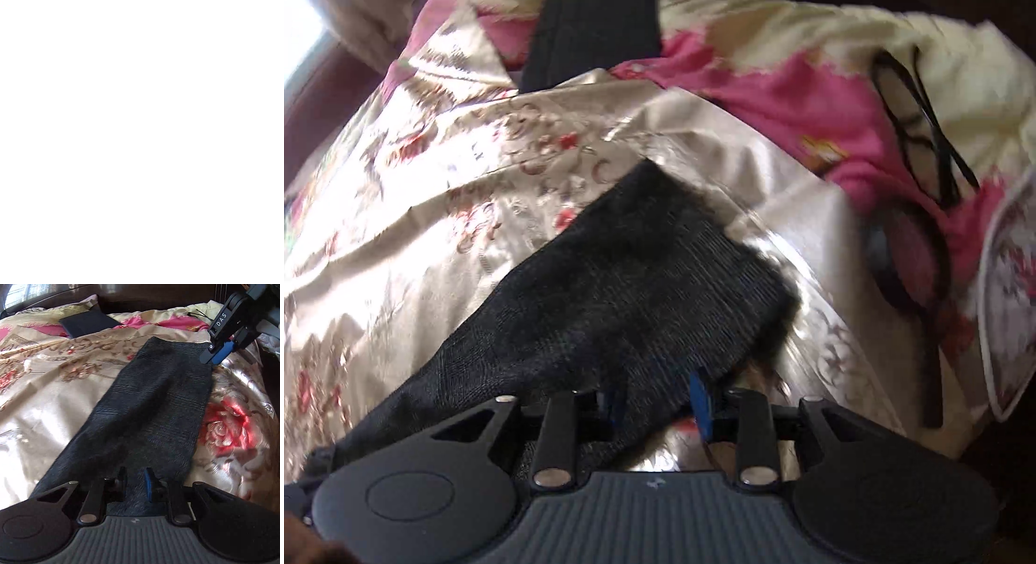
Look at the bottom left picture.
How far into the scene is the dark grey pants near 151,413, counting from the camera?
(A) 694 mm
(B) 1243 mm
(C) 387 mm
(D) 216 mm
(D) 216 mm
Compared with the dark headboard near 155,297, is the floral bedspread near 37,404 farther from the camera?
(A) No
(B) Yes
(A) No
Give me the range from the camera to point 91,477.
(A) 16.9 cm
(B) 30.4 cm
(A) 16.9 cm
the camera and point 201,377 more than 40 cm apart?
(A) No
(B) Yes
(A) No
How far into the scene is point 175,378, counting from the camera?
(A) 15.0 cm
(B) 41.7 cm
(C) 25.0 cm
(C) 25.0 cm
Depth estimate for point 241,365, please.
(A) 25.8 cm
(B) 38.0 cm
(A) 25.8 cm
